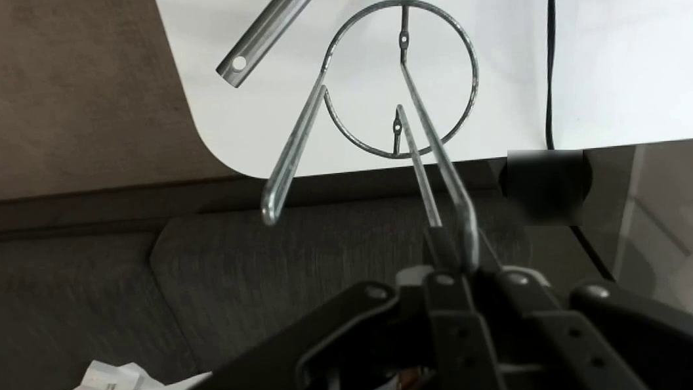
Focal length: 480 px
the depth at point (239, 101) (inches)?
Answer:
It's roughly 21.4 in from the lens.
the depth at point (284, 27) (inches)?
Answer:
It's roughly 16.2 in from the lens.
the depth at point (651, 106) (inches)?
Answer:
It's roughly 21.0 in from the lens.
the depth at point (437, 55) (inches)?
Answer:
It's roughly 20.1 in from the lens.
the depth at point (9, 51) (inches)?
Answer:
It's roughly 48.9 in from the lens.
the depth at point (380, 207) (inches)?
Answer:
It's roughly 41.9 in from the lens.
